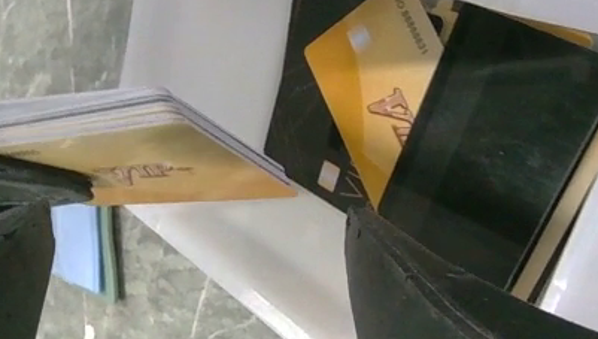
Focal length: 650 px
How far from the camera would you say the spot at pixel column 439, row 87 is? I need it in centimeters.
Approximately 23.2 centimeters.
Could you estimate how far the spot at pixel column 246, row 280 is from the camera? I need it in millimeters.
Approximately 214 millimeters.
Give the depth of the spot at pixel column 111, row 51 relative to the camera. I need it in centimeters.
Approximately 39.0 centimeters.
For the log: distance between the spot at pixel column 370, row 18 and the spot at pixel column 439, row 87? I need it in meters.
Approximately 0.038 meters.
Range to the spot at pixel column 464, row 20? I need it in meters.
Approximately 0.223 meters.
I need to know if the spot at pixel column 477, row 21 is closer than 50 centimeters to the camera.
Yes.
